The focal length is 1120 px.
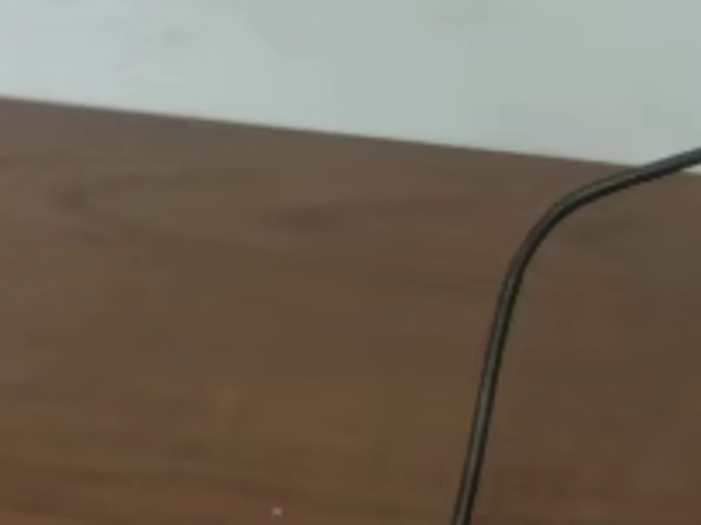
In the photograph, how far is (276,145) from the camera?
61.1 cm

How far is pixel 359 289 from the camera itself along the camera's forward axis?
477 mm

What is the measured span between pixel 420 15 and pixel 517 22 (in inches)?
1.95

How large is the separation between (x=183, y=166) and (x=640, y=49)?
0.238 m

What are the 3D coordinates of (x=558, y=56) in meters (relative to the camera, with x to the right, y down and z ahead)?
(0.110, -0.109, 0.586)

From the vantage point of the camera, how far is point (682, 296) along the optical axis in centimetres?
46.4

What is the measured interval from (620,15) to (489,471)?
29.6 centimetres

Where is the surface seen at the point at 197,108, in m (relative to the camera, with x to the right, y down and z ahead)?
(-0.076, -0.082, 0.643)

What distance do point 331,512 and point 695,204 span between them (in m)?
0.282

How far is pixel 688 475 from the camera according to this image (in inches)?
14.14

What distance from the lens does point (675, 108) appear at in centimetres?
58.4

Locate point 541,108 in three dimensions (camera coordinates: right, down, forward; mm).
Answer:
(104, -84, 601)

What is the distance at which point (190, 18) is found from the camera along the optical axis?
0.619 m

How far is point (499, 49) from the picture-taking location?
591 mm

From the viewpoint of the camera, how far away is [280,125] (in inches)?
25.08

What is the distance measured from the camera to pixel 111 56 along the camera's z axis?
63.7 cm
